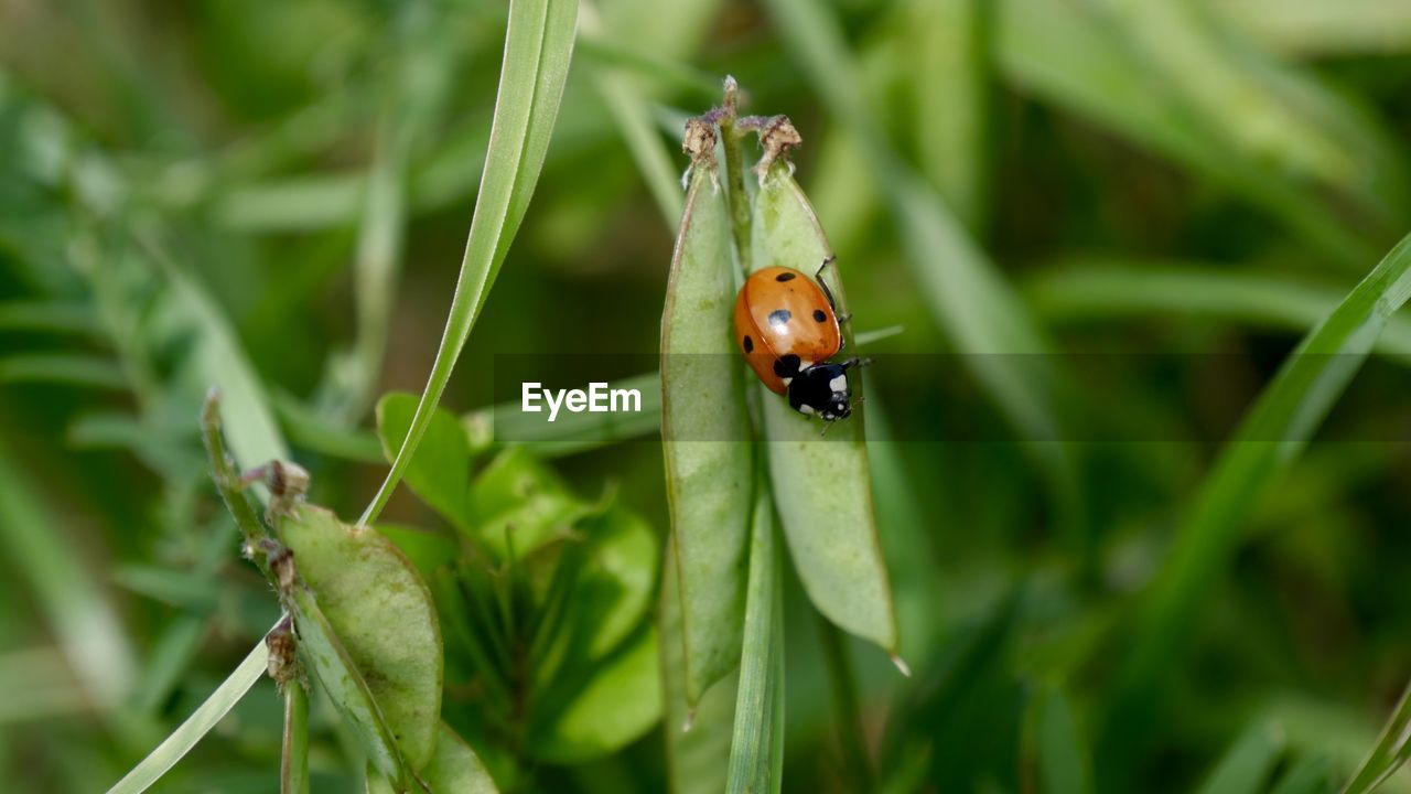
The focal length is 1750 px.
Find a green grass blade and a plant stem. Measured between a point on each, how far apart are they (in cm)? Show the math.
Green grass blade: at (760, 667), depth ≈ 8.0 cm
Plant stem: at (735, 172), depth ≈ 8.1 cm
Gap in the image plane ≈ 2.3 cm
Depth gap = 8.1 - 8.0 = 0.1 cm
Distance = √(gap in the image plane² + depth gap²) = √(2.3² + 0.1²) = 2.3 cm
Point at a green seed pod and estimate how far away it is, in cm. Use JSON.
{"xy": [704, 426], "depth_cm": 8.1}
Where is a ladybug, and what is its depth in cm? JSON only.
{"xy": [795, 340], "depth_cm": 8.1}
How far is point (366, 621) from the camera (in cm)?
7.6
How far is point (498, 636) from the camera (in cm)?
8.8
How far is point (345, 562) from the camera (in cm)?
7.5
